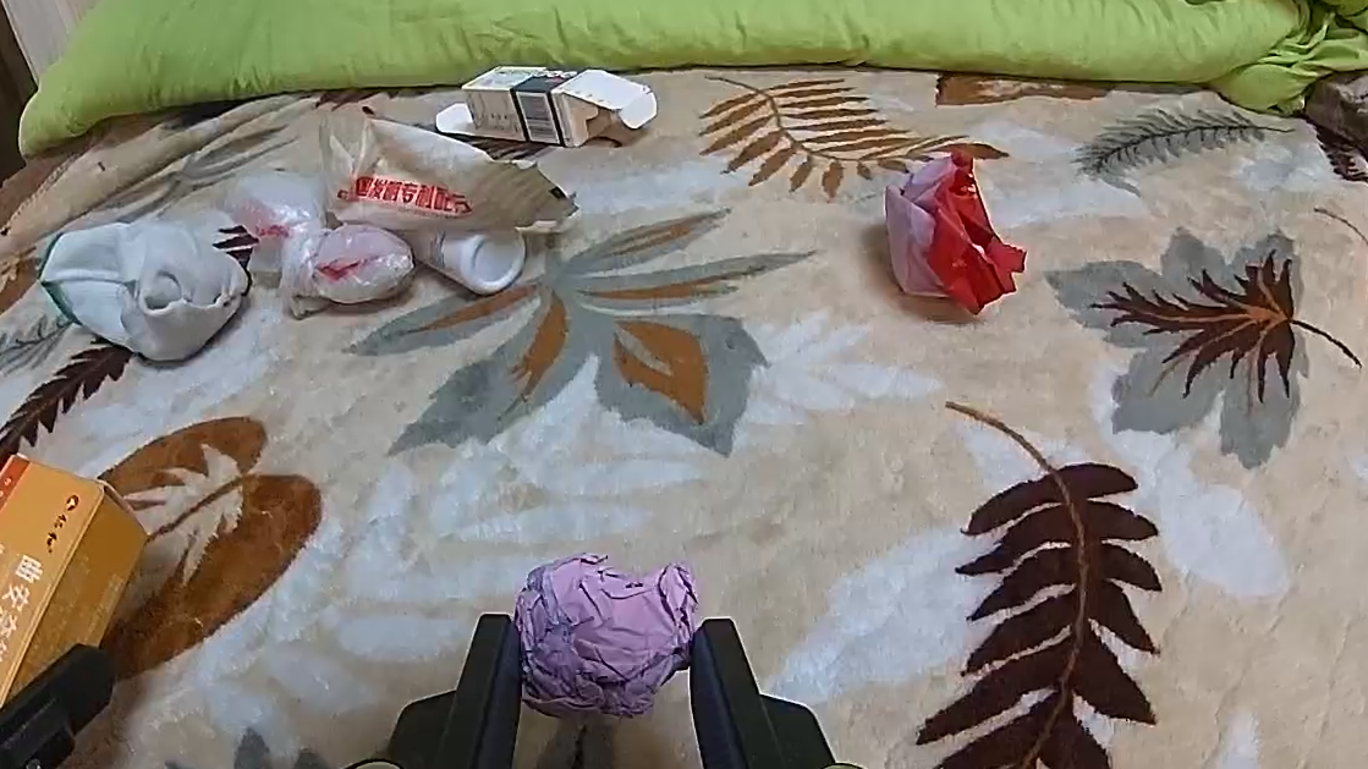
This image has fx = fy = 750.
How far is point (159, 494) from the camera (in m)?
0.237
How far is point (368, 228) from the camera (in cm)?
28.4
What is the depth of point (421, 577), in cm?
19.7
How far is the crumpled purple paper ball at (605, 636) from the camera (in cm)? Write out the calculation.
Actual span ≈ 2.7 cm
Edges: (595, 719), (614, 566)
Apparent span = √((614 - 595)² + (719 - 566)²) = 154 px
Depth = focal length × actual span / apparent span = 750 × 2.7 / 154 = 13.1 cm
